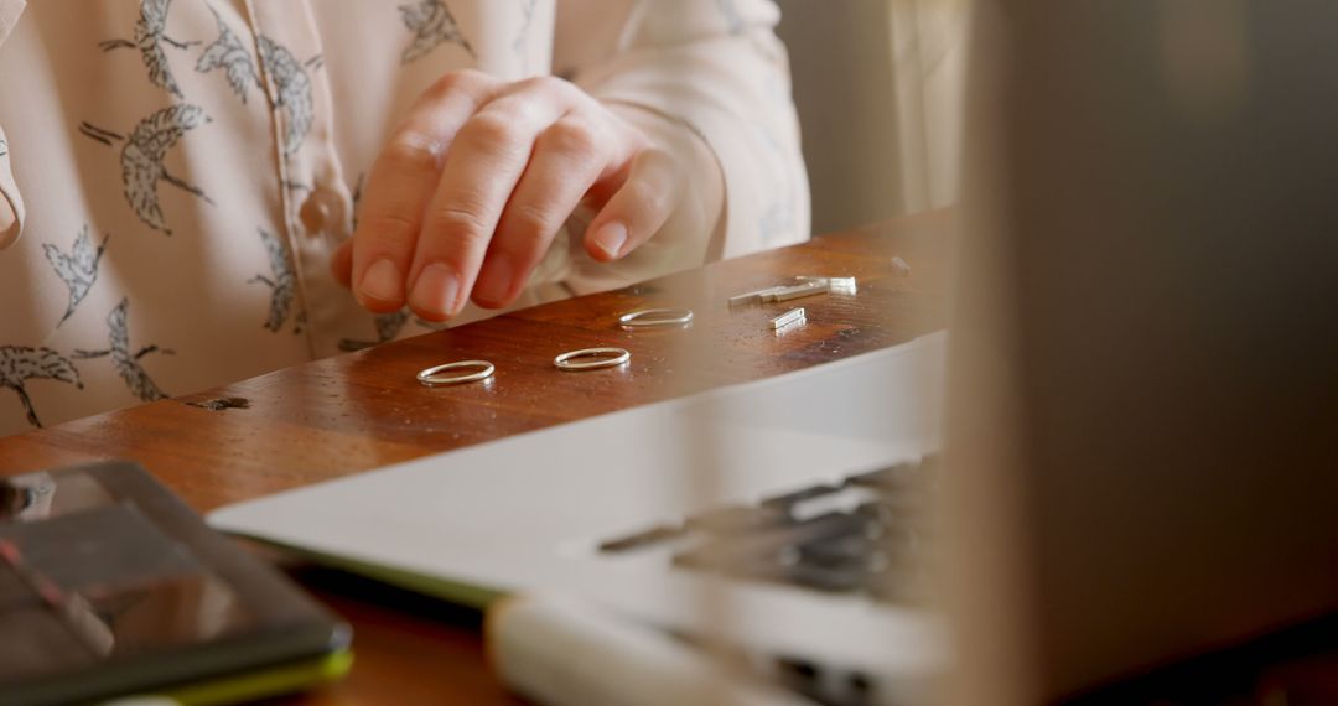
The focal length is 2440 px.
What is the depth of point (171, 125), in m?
0.906
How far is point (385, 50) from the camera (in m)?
0.976
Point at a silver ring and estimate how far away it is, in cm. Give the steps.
Pixel: (459, 379)
Opposite edges: (419, 379), (496, 368)
Size in pixels = √((496 - 419)² + (379 - 368)²) = 78 px
Actual size ≈ 2.1 cm
Distance = focal length · actual size / size in pixels = 2440 · 2.1 / 78 = 65.7 cm
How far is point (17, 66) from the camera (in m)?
0.883
